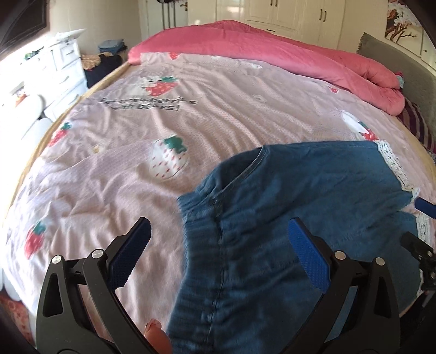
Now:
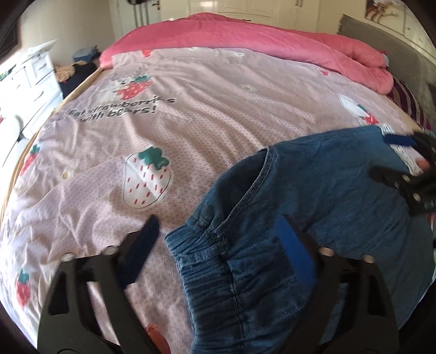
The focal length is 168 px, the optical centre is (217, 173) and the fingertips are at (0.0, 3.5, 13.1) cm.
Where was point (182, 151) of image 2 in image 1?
[198, 142]
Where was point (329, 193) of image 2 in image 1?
[311, 188]
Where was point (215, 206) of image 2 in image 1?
[216, 179]
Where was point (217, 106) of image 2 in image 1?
[230, 111]
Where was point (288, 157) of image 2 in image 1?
[279, 155]
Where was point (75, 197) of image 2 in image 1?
[106, 166]
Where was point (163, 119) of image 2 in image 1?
[185, 117]
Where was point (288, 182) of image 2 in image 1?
[275, 174]
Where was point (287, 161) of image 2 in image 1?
[277, 158]
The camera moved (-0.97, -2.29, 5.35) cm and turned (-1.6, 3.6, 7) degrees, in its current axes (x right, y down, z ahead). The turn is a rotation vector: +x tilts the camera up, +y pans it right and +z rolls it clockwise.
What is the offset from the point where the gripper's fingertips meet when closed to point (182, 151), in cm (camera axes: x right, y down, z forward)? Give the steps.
Match in image 1: (198, 142)
Lens distortion: small
Corrected for the turn = (198, 142) rotated by (1.6, -3.6, -7) degrees = (183, 140)
Disparity in y = 140 - 151 = -11 px
Pixels from centre = 140 - 173 = -33 px
Depth = (focal length * move down - pixels from centre * move ahead) / disparity = (168 * (-2.29) - (-33) * 5.35) / (-11) = (-384.72 - (-176.55)) / (-11) = -208.17 / (-11) = 18.9 cm
Right of the camera = (x - centre x) * depth / focal length = (182 - 217) * 18.9 / 168 = -3.9 cm
Down from the camera = (y - centre y) * depth / focal length = (151 - 173) * 18.9 / 168 = -2.5 cm
Offset = (right, down, depth) - fingertips = (-3.9, -2.5, 18.9) - (0.0, 3.5, 13.1) = (-3.9, -6.0, 5.8) cm
Between the fingers? no
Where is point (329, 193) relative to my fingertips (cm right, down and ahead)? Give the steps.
Match in image 1: (311, 188)
Lens distortion: too large to triangulate
Depth by eye ≈ 15.6 cm
Right of the camera ≈ 12.4 cm
Down from the camera ≈ 2.2 cm
Offset = (right, down, depth) - fingertips = (12.4, 2.2, 15.6) - (0.0, 3.5, 13.1) = (12.4, -1.3, 2.5) cm
Between the fingers? no
